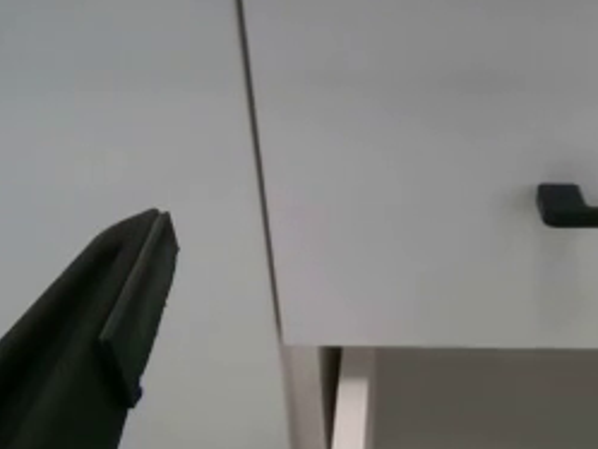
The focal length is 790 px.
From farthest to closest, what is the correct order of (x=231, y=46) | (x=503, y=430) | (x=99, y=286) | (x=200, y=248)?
1. (x=503, y=430)
2. (x=200, y=248)
3. (x=231, y=46)
4. (x=99, y=286)

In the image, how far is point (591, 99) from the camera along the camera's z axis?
1.114 feet

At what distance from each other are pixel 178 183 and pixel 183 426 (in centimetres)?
17.0

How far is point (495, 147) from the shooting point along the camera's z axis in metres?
0.358

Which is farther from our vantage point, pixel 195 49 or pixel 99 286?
pixel 195 49

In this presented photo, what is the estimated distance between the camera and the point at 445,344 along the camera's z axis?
1.404ft

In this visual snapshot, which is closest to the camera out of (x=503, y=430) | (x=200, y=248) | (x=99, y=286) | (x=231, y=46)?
(x=99, y=286)

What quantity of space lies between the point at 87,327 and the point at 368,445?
14.66 inches

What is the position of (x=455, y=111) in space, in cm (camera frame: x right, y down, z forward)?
(6.9, -5.0, 35.0)

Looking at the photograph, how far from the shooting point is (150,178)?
0.387m

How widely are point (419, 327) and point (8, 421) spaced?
0.346 meters

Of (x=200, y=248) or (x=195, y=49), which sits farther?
(x=200, y=248)

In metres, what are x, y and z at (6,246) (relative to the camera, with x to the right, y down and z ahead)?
(-0.144, 0.012, 0.421)

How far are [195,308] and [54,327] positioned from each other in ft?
1.076

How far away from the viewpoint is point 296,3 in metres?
0.330

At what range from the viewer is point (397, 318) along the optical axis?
1.377ft

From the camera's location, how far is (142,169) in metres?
0.385

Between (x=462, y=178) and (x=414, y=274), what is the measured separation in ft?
0.200

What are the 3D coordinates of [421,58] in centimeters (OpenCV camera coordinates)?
(5.2, -7.0, 33.7)

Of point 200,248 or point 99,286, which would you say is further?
point 200,248

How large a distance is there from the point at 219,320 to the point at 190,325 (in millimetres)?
16

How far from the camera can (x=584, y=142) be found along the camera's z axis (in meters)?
0.352

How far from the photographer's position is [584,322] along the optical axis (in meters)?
0.411
